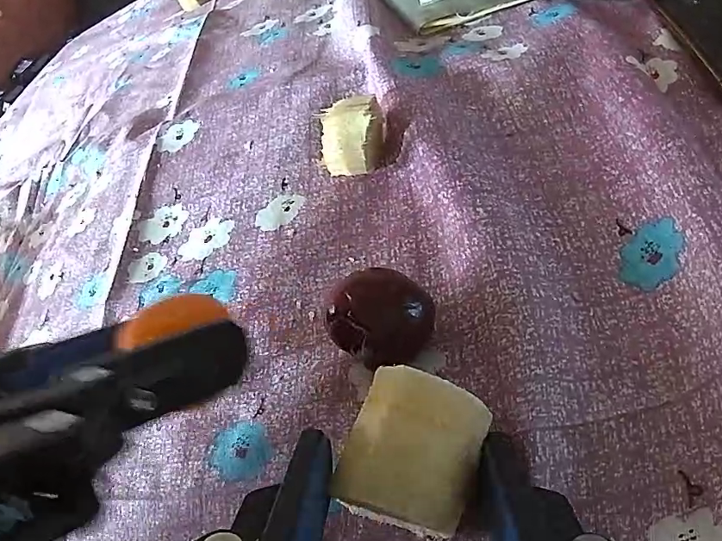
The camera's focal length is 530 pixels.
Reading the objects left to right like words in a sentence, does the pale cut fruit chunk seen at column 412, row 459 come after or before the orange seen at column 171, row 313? after
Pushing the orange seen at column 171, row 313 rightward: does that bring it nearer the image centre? yes
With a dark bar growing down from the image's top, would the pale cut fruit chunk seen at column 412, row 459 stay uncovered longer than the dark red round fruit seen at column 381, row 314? yes
